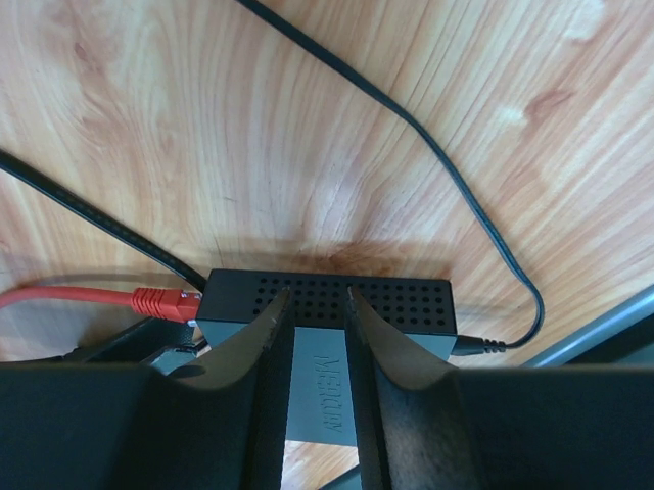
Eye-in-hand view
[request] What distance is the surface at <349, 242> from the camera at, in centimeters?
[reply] It's 14.8cm away.
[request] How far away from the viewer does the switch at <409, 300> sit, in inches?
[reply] That's 6.0in.
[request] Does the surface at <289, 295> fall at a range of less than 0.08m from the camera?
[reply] No.
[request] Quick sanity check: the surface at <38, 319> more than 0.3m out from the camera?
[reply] No.
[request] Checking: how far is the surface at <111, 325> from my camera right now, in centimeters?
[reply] 21.8cm from the camera.
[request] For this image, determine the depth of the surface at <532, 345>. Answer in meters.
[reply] Around 0.192m.
